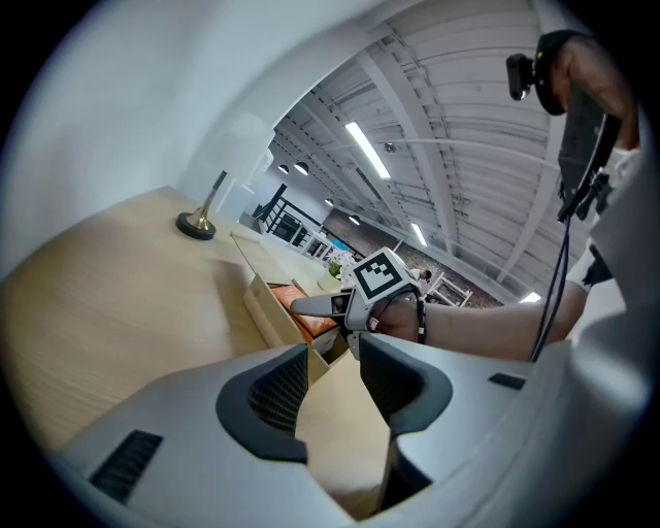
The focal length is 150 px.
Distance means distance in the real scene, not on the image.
For the log: distance between the spot at (403, 367) and the spot at (384, 154)?
Answer: 3.6 metres.
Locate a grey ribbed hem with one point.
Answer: No grey ribbed hem in this image.
How far from the camera would you say the container is?
Answer: 0.3 metres.
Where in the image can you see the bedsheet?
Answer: Not in frame.
